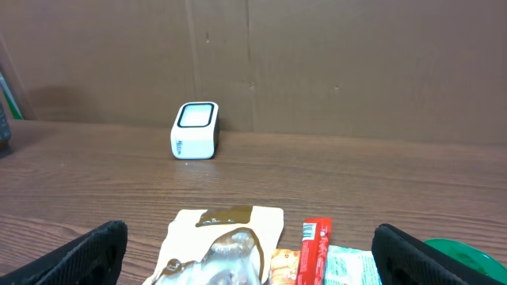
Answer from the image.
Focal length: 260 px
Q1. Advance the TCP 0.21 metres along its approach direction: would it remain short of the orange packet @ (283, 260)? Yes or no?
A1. no

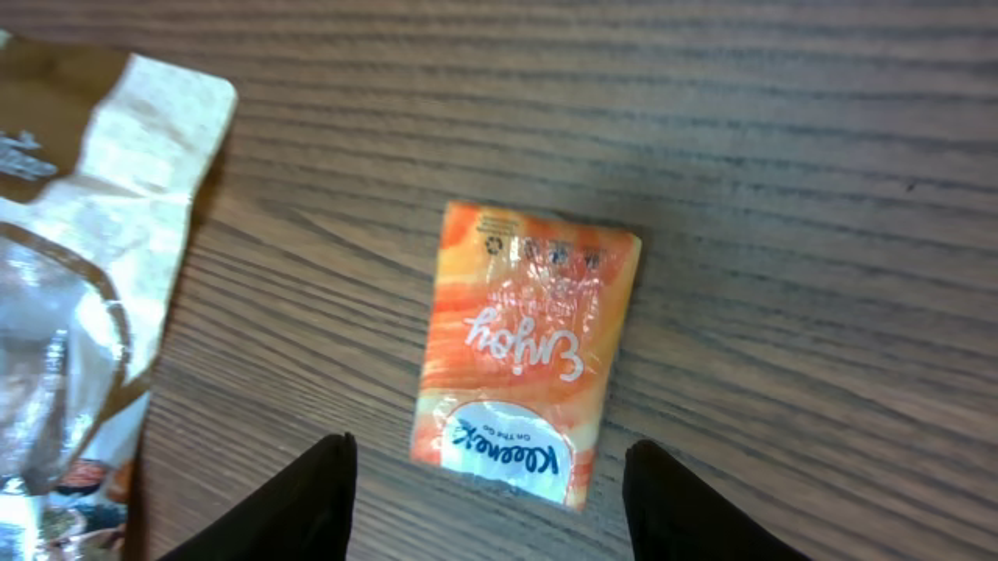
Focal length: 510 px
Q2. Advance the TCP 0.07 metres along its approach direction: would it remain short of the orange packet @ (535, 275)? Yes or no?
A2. no

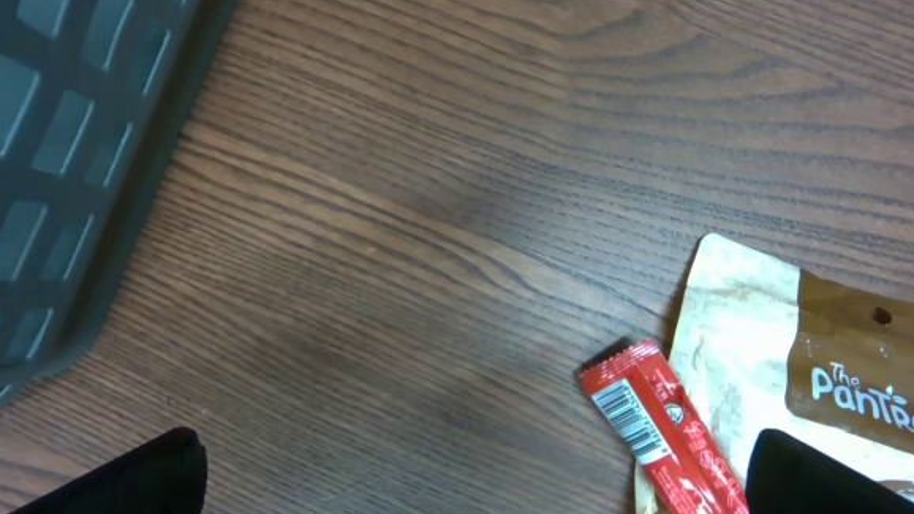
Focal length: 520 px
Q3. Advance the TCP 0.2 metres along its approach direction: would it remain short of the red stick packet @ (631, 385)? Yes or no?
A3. no

